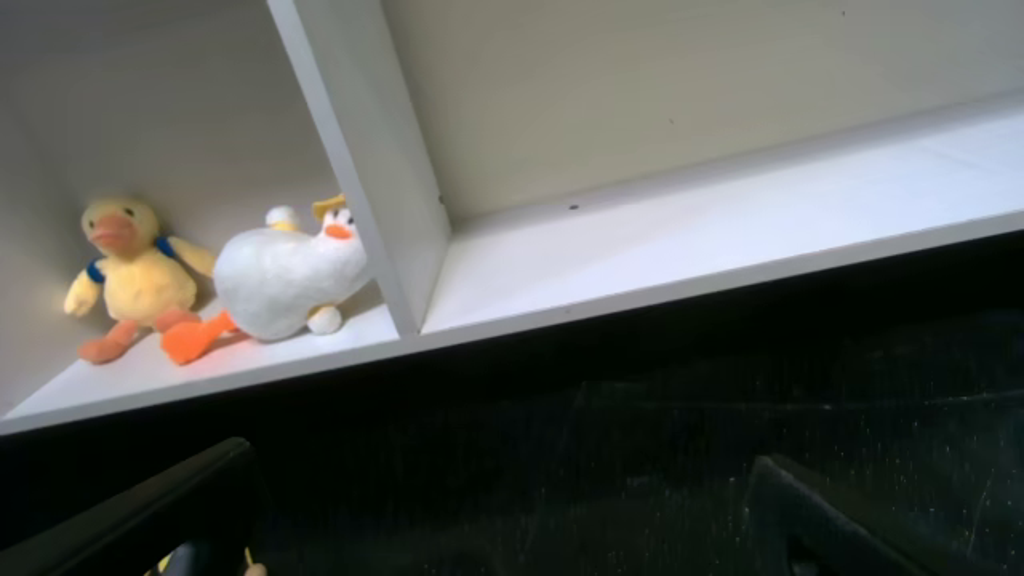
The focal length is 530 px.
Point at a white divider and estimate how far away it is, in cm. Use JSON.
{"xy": [336, 34], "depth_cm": 29.2}
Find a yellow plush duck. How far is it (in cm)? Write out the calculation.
Location: (140, 277)
Edges: (125, 351), (153, 213)
Size in pixels = √((153 − 125)² + (351 − 213)²) = 141 px
True size ≈ 11.3 cm
Depth = focal length × true size ÷ size in pixels = 530 × 11.3 ÷ 141 = 42.5 cm
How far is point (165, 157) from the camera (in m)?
0.420
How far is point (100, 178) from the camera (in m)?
0.425
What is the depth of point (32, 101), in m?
0.397
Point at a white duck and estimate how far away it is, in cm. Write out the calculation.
Location: (290, 272)
Edges: (250, 231), (272, 339)
Size in pixels = √((272 − 250)² + (339 − 231)²) = 110 px
True size ≈ 7.4 cm
Depth = focal length × true size ÷ size in pixels = 530 × 7.4 ÷ 110 = 35.7 cm
